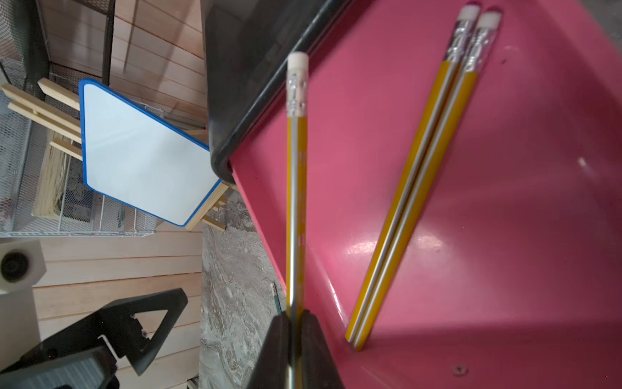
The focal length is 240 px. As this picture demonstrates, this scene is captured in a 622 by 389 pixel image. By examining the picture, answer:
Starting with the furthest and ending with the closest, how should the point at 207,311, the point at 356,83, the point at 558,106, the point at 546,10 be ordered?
the point at 207,311, the point at 356,83, the point at 558,106, the point at 546,10

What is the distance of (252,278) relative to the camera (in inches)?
18.29

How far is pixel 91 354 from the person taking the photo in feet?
0.38

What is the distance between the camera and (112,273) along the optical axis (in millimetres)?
578

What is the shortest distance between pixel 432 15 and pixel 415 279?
0.418 feet

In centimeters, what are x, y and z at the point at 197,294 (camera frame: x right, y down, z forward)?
(-34.5, 28.2, 70.2)

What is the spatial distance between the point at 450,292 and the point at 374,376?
62mm

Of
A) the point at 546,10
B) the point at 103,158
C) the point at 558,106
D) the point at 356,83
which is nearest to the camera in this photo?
the point at 546,10

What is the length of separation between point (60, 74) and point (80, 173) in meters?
0.21

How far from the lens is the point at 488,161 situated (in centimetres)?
11.4

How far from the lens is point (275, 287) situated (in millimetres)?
407

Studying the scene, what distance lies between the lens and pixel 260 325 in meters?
0.43

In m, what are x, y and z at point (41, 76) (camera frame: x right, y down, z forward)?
(-0.545, -0.223, 0.443)

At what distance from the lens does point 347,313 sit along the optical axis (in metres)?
0.18

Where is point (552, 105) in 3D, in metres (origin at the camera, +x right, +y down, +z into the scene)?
(0.092, -0.032, 0.097)

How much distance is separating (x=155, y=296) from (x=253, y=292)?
265 mm

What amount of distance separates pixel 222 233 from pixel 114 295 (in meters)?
0.31

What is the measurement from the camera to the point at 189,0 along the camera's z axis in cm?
42.4

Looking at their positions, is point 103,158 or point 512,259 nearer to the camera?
point 512,259

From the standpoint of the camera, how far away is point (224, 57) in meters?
0.17

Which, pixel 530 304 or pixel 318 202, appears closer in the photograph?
pixel 530 304

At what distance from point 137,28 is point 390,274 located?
0.62 metres

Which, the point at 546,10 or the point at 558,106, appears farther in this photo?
the point at 558,106
